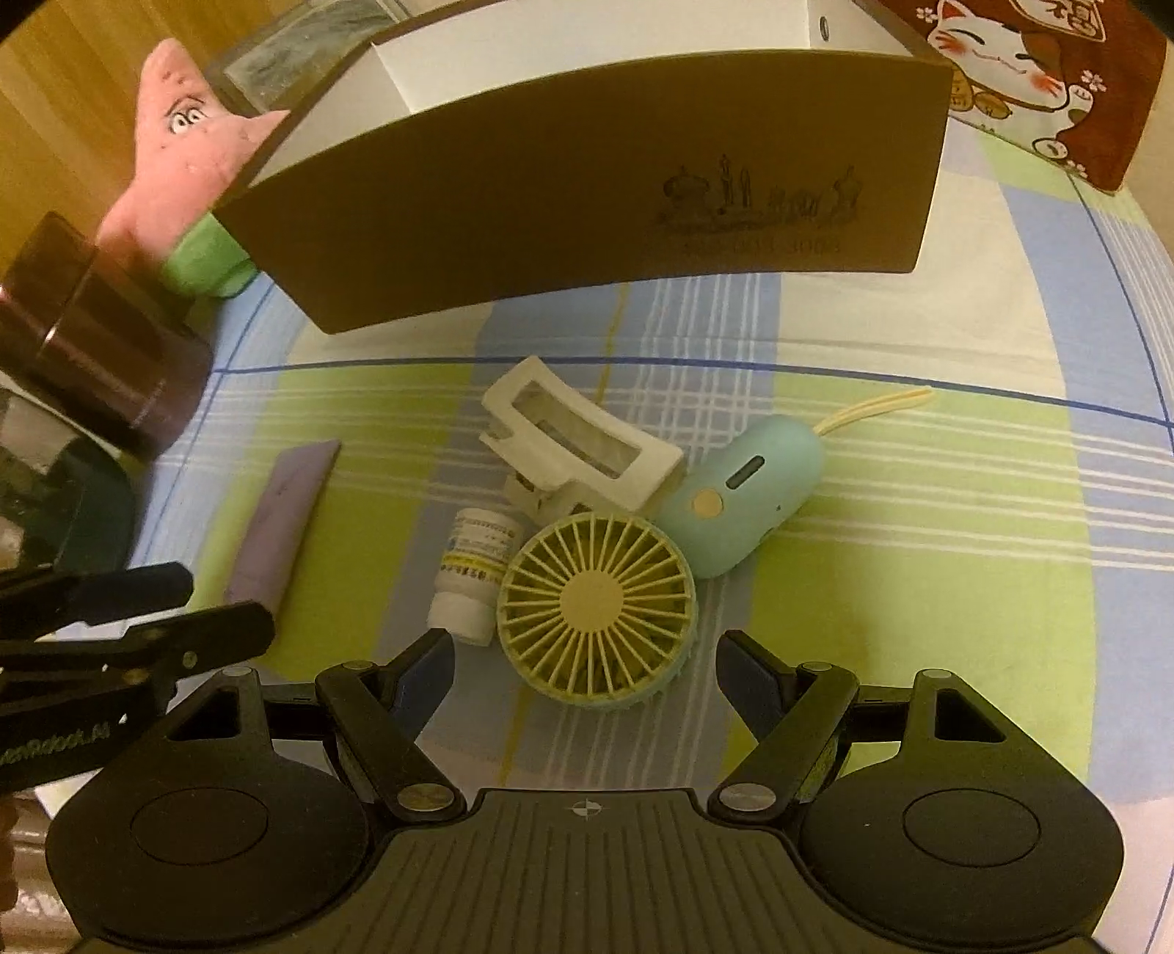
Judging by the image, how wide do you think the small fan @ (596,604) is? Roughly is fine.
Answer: 6 centimeters
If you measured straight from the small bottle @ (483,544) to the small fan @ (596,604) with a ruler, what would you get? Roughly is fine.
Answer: 5 centimeters
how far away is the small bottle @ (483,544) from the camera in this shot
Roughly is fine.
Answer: 20 centimeters
